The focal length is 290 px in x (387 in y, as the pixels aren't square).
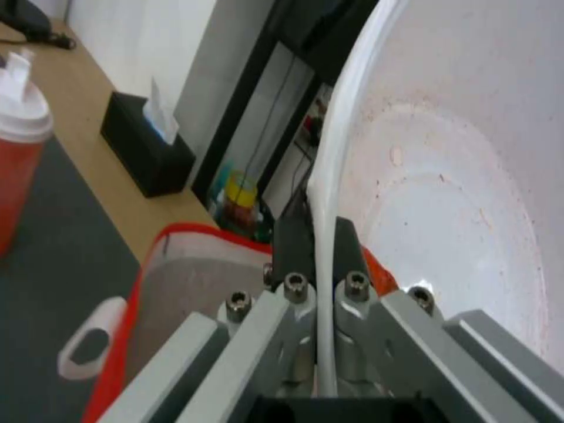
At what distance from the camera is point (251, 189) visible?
107.6cm

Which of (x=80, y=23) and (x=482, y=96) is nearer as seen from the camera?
(x=482, y=96)

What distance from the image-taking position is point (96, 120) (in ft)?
2.550

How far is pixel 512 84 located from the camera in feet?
0.551

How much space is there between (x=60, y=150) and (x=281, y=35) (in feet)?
1.913

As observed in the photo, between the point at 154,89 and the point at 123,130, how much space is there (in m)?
0.108

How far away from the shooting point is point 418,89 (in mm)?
167

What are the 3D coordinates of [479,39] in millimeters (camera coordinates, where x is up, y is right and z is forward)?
(72, 110, 158)

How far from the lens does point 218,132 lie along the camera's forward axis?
36.50 inches

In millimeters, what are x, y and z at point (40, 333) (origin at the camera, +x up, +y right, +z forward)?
(-138, -360, 421)

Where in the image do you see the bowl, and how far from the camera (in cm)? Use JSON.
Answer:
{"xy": [465, 194], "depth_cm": 18.7}

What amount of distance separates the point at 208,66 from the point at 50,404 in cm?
69.7

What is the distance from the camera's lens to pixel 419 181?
0.599 ft

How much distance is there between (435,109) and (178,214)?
694 mm

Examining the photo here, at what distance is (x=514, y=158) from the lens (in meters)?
0.183

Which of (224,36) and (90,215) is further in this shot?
(224,36)

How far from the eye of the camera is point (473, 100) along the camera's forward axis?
0.574 ft
